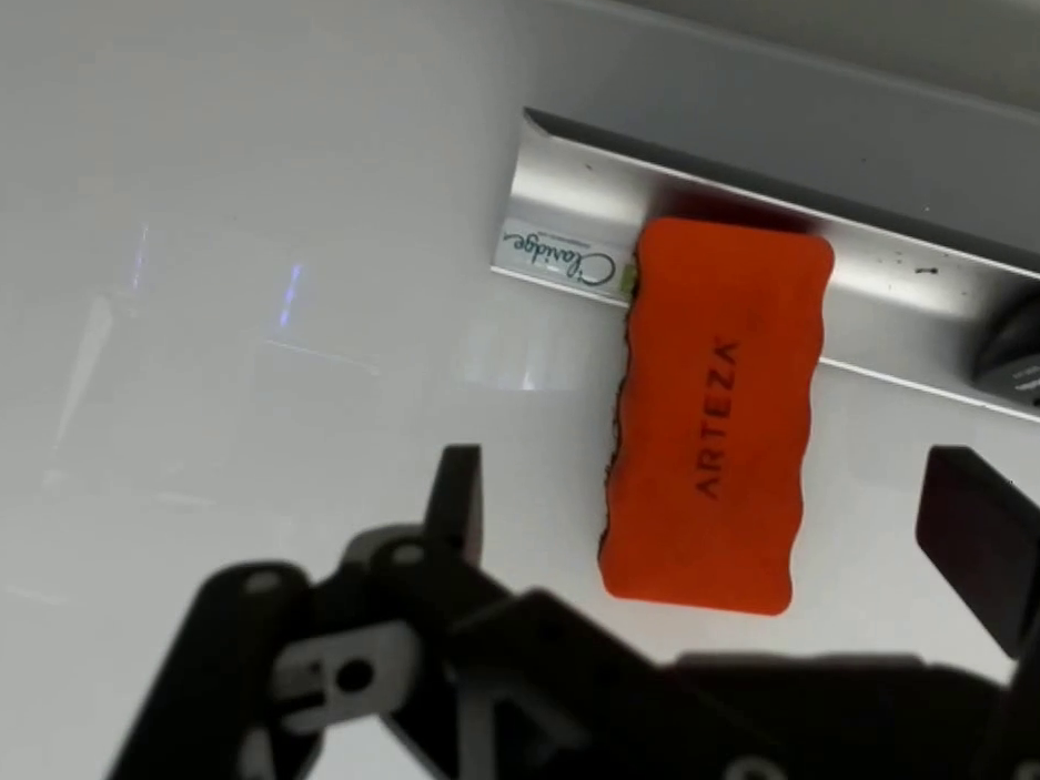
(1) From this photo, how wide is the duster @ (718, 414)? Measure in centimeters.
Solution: 5.6 cm
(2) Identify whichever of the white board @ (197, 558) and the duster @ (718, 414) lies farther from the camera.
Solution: The white board
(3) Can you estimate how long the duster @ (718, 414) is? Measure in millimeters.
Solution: 111 mm
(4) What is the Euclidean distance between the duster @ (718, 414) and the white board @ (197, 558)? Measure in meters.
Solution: 0.192 m
